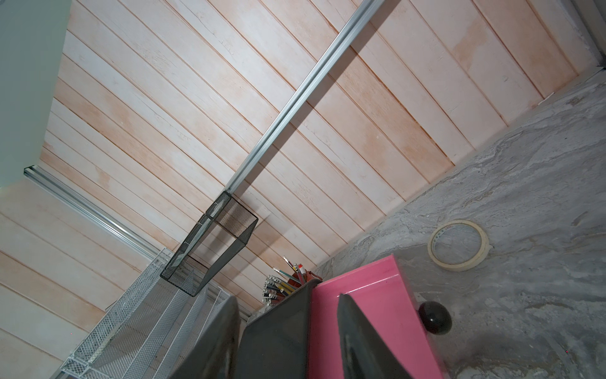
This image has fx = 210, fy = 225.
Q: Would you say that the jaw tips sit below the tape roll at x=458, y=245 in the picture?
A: Yes.
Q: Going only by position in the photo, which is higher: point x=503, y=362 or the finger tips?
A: The finger tips.
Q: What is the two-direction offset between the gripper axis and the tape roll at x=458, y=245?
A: Right 30.3 cm / down 17.2 cm.
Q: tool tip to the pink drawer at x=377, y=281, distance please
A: Roughly 27.1 cm.
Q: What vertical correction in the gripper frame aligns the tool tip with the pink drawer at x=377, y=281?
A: Down 17.3 cm.
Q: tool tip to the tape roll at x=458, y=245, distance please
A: Roughly 42.3 cm.
